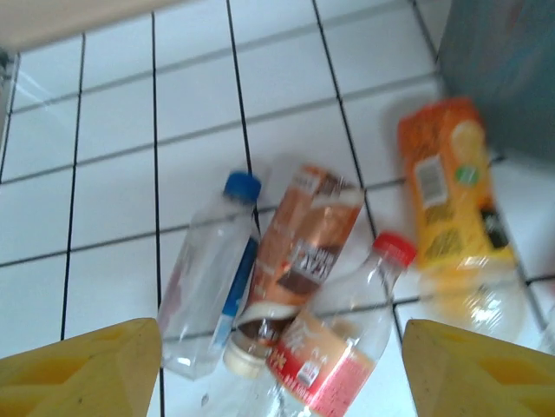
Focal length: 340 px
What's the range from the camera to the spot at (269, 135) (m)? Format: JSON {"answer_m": 0.344}
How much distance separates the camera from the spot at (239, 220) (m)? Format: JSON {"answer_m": 0.295}
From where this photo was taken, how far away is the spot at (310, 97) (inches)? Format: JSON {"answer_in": 13.7}
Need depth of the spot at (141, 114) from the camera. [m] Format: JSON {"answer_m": 0.387}
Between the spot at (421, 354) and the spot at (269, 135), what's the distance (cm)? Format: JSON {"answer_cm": 28.6}
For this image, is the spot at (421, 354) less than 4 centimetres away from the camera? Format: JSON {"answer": false}
